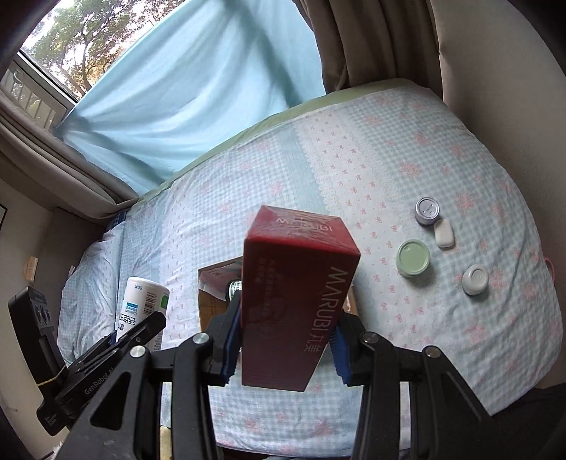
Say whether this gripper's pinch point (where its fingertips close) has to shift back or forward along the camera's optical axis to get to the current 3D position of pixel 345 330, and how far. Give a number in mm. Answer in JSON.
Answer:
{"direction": "back", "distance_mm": 46}

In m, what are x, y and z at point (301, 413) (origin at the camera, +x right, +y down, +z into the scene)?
(0.038, 0.356, 0.347)

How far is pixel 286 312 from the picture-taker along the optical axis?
84 millimetres

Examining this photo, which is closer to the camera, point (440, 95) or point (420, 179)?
point (420, 179)

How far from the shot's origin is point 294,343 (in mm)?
92

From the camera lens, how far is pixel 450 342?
0.931 feet

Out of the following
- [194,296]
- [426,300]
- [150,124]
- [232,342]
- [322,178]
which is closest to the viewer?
[232,342]

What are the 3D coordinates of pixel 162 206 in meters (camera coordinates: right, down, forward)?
(-0.510, -0.152, 0.809)

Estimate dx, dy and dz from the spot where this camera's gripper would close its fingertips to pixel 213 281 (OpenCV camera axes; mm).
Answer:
(-167, 57, 361)

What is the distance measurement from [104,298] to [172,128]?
0.865m

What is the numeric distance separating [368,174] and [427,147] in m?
0.193

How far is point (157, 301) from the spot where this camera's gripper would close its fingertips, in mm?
139

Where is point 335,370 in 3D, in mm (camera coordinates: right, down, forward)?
(102, 252, 364)

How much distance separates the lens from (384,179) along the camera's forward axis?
462 millimetres

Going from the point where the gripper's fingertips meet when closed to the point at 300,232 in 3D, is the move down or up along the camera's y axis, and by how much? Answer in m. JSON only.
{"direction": "up", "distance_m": 0.040}

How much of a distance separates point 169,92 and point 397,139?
2.999ft

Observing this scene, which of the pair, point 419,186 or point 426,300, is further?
point 419,186

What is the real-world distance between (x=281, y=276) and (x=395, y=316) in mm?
378

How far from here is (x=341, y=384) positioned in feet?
1.132

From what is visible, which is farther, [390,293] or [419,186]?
[419,186]

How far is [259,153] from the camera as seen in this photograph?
2.181 feet

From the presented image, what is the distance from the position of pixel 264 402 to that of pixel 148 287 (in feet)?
1.265

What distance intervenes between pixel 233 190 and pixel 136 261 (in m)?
0.549

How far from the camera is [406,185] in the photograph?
17.05 inches

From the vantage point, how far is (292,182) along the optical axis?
0.568m

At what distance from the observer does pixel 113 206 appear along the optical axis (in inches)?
35.65

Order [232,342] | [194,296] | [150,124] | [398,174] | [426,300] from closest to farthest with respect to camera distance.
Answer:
[232,342], [426,300], [398,174], [194,296], [150,124]
